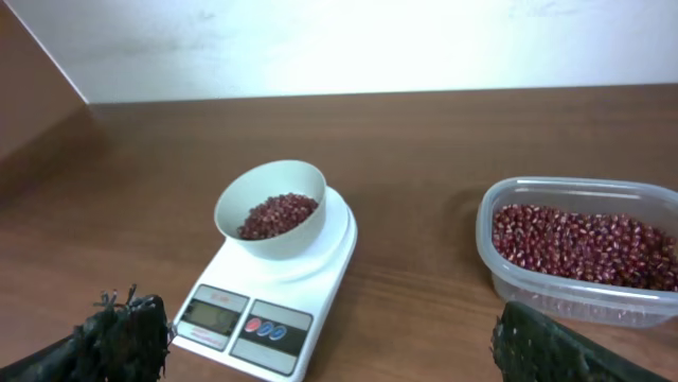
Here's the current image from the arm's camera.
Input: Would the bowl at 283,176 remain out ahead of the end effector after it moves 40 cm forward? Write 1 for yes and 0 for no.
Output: 0
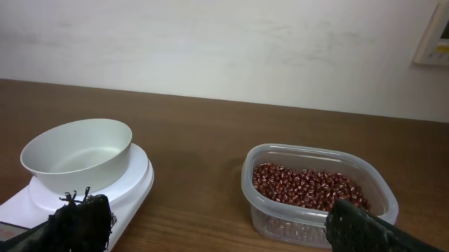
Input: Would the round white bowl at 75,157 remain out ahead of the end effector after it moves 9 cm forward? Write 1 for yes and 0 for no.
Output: 1
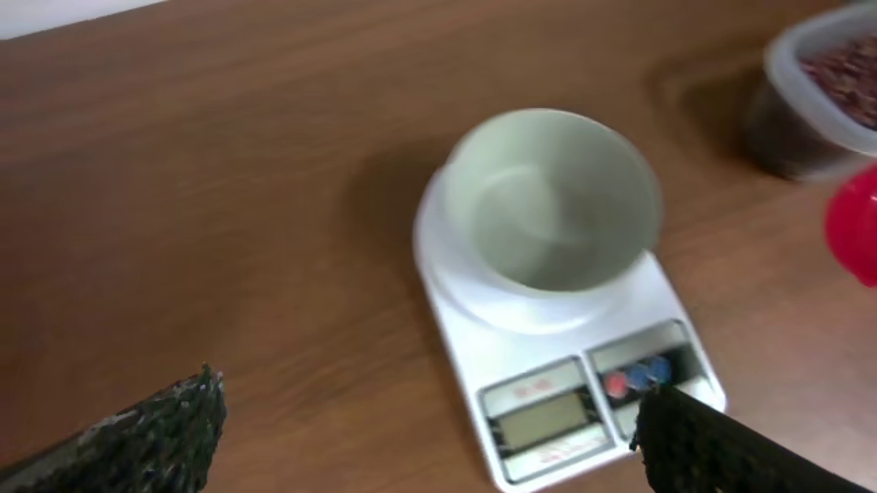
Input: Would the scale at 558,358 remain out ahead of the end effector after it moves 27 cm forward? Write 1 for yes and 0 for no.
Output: 0
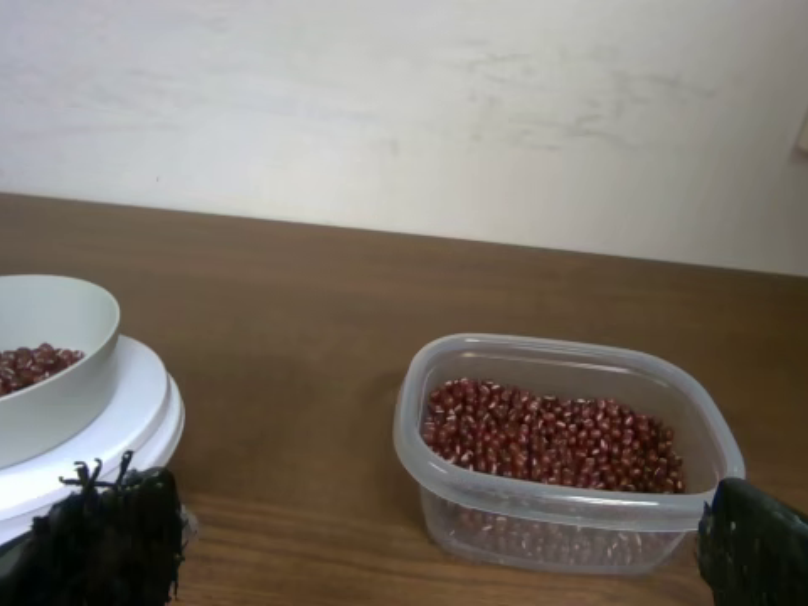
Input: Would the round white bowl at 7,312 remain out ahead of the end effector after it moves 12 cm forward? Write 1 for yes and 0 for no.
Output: 1
